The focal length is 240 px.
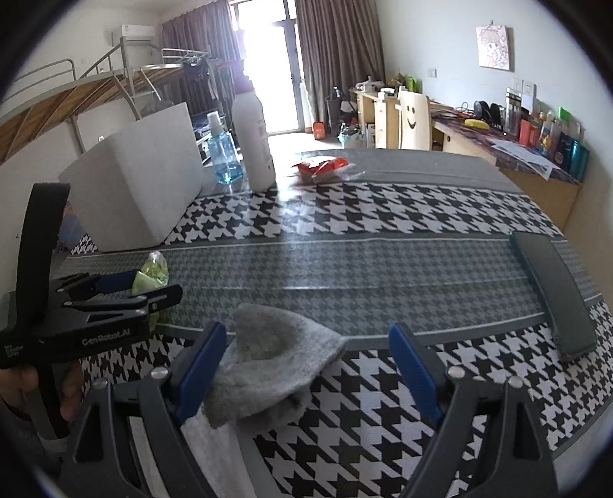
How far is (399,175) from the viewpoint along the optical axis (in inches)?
12.80

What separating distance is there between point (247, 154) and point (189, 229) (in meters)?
0.13

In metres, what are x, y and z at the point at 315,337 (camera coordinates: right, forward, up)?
(0.005, 0.128, -0.043)

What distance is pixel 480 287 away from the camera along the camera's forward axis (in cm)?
16.3

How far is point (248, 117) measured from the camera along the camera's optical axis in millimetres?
255

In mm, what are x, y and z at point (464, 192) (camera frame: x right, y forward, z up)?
(232, 278, 100)

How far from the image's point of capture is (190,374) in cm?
7.1

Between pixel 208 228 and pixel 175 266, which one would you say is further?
pixel 208 228

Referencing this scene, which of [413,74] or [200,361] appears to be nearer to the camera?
[200,361]

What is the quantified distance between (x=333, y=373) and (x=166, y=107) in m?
2.22

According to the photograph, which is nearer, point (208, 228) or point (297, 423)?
point (297, 423)

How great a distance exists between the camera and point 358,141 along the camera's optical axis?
2170mm

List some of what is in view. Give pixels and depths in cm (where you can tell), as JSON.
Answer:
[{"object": "dark flat case", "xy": [552, 291]}, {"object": "tissue pack", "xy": [151, 274], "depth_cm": 17.2}, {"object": "grey sock", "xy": [268, 360], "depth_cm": 12.1}]

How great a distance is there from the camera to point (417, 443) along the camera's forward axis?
3.66 inches

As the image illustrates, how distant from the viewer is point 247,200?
0.31 metres

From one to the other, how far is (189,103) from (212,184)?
12.757 feet

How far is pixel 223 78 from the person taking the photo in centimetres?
250.8

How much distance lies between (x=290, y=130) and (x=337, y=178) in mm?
3683
